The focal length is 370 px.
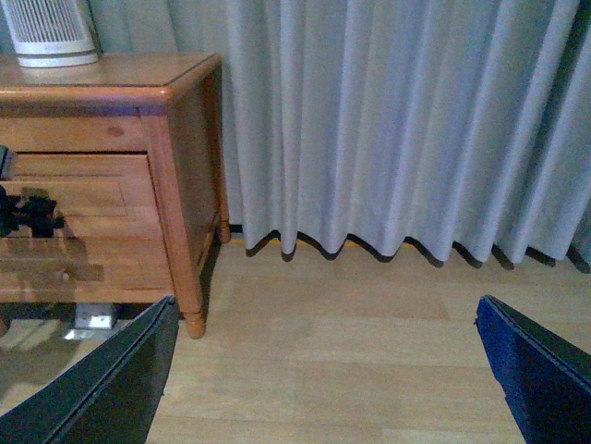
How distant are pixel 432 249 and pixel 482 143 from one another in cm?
30.2

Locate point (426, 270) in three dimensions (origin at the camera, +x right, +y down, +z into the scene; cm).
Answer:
(34.9, 11.8, 98.4)

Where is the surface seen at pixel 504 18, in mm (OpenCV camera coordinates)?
(385, -382, 670)

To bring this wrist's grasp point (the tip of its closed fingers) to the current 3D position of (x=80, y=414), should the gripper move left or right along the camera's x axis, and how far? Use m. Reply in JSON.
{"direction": "left", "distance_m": 0.045}

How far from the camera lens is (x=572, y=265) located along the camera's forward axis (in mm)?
1006

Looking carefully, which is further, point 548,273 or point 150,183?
point 548,273

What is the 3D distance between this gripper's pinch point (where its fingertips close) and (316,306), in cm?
78.1

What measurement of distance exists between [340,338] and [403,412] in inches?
7.57

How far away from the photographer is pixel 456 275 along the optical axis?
97.1 centimetres

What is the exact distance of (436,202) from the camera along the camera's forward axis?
921 mm

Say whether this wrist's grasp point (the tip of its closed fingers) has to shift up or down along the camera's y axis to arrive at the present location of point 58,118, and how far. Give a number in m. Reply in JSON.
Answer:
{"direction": "up", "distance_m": 0.170}

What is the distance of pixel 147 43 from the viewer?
79.2 centimetres

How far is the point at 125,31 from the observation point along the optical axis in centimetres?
78.1

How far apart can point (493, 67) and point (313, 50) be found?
0.359 meters

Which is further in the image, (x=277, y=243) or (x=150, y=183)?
(x=277, y=243)

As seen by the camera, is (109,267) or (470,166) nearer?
(109,267)

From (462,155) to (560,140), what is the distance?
197 mm

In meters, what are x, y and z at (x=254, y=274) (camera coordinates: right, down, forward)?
(-0.108, 0.125, 0.961)

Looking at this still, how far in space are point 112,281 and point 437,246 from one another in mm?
770

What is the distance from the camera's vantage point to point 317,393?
672mm

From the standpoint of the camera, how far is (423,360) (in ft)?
2.428

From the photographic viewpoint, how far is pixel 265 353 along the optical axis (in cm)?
74.5

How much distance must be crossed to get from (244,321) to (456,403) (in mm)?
448

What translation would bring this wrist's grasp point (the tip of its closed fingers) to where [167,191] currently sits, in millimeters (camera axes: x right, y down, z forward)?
(-202, -75, 456)

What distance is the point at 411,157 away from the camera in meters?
0.833

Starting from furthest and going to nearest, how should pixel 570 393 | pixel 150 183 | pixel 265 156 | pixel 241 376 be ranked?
pixel 265 156
pixel 241 376
pixel 150 183
pixel 570 393

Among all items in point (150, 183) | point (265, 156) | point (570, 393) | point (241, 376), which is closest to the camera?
point (570, 393)
